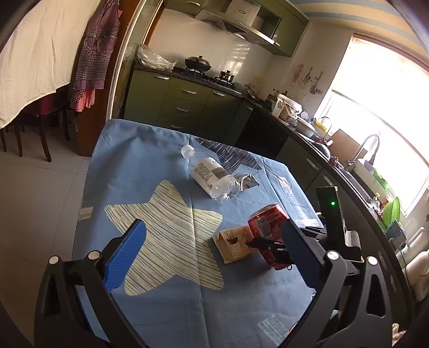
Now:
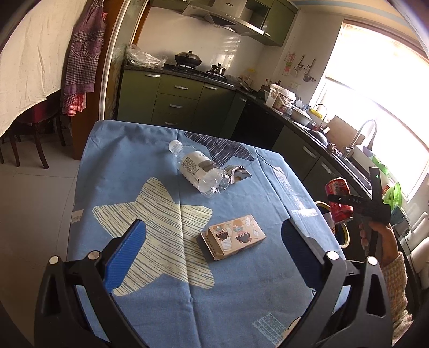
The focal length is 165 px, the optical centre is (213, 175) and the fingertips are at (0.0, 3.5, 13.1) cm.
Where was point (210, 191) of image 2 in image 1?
[221, 197]
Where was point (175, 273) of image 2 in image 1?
[187, 274]
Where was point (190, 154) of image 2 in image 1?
[203, 160]
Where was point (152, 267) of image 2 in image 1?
[165, 268]
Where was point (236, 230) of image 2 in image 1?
[245, 235]
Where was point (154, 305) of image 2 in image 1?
[165, 305]
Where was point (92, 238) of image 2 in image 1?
[102, 237]
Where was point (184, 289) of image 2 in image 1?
[195, 290]
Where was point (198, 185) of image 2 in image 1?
[210, 191]
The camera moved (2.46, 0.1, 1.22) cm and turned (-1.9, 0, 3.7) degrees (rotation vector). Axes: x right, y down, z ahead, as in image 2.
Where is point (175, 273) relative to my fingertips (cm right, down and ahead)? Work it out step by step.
Same point in image 1: (187, 274)
Lens distortion: too large to triangulate
Estimated depth ≈ 19.5 cm
Right of the camera ≈ -5.2 cm
Down from the camera ≈ 13.6 cm
Offset = (right, down, depth) - fingertips = (-5.2, 13.6, 19.5) - (0.0, 3.5, 13.1) = (-5.2, 10.1, 6.4) cm
Between the fingers? no
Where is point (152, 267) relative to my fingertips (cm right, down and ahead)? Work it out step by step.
Same point in image 1: (165, 268)
Lens distortion: too large to triangulate
Estimated depth ≈ 19.1 cm
Right of the camera ≈ -8.3 cm
Down from the camera ≈ 12.7 cm
Offset = (right, down, depth) - fingertips = (-8.3, 12.7, 19.1) - (0.0, 3.5, 13.1) = (-8.3, 9.2, 6.0) cm
Between the fingers? no
